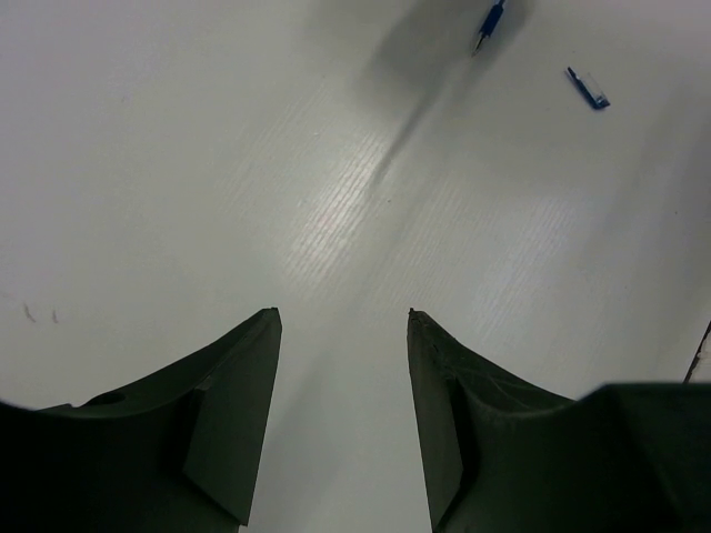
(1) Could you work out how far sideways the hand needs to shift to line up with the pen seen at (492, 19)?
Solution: Right: 12.6cm.
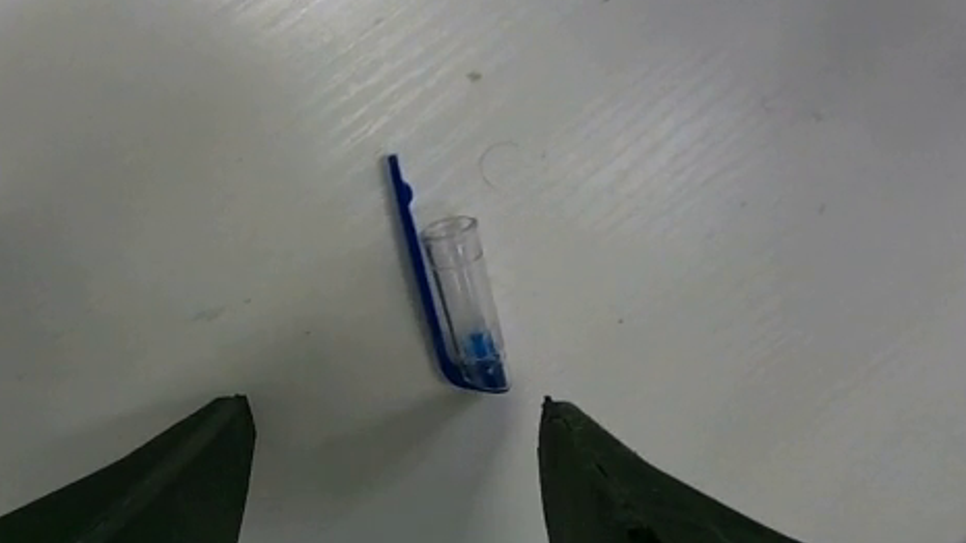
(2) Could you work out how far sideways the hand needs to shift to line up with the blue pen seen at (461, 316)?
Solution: Right: 1.4cm.
